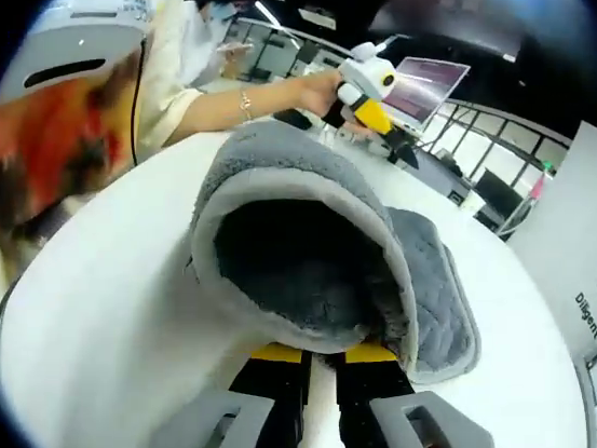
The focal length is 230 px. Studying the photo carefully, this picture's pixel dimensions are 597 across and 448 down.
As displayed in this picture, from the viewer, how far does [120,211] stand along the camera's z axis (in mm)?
136

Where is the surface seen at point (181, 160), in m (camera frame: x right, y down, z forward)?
(-0.129, -0.070, 0.221)

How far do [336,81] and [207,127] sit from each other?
20.1cm

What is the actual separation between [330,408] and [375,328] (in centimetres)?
5.5

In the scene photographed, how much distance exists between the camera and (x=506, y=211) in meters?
2.041

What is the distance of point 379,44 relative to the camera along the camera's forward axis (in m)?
3.491

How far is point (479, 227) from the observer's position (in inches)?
25.15

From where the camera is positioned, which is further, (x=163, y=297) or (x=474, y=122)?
(x=474, y=122)

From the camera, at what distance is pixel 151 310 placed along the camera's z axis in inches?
3.84

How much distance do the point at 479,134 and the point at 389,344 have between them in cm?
502.8

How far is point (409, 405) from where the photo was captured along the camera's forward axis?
49mm

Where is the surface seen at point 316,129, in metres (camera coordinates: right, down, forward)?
(0.045, -0.251, 0.565)

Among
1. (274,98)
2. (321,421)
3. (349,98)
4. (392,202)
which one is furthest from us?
(392,202)

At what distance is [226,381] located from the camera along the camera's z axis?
86 millimetres

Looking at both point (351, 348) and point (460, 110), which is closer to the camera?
point (351, 348)

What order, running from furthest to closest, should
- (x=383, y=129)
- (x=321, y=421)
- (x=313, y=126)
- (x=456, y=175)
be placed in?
(x=456, y=175) > (x=313, y=126) > (x=383, y=129) > (x=321, y=421)

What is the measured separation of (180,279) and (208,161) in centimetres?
16.1

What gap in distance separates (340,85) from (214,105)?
185mm

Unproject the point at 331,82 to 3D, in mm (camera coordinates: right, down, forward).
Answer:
(45, -208, 287)

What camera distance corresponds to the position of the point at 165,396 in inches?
2.64

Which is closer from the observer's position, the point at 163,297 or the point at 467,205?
the point at 163,297

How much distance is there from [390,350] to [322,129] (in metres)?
0.601

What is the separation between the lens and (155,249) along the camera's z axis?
12.8 cm
